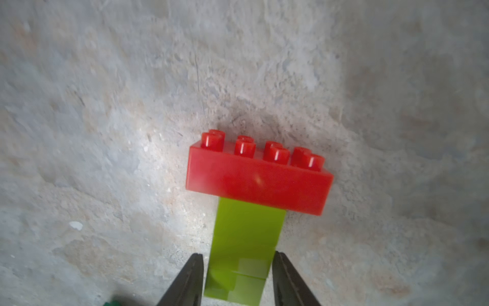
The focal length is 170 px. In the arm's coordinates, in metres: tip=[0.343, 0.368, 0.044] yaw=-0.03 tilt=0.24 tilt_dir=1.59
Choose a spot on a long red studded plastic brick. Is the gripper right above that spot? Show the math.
Long red studded plastic brick: at (233, 170)
Going straight down, the gripper lands at: (237, 259)
Gap right in the picture ≈ -0.002 m
Gap up in the picture ≈ 0.050 m
Picture right, in the arm's axes = (cos(yaw), sin(yaw)) = (cos(-0.03), sin(-0.03)) = (1.000, -0.030)
Picture up, in the arm's axes = (-sin(yaw), cos(yaw)) = (0.030, 1.000)
Move = gap right * picture right + gap up * picture up = -0.002 * (1.000, -0.030) + 0.050 * (0.030, 1.000) = (-0.001, 0.050) m
New position = tip + move = (0.343, 0.368) + (-0.001, 0.050) = (0.342, 0.418) m
Length of the move = sqrt((-0.001)^2 + 0.050^2) = 0.050 m
Lined up (within 0.02 m)? 0.050 >= 0.02, so no
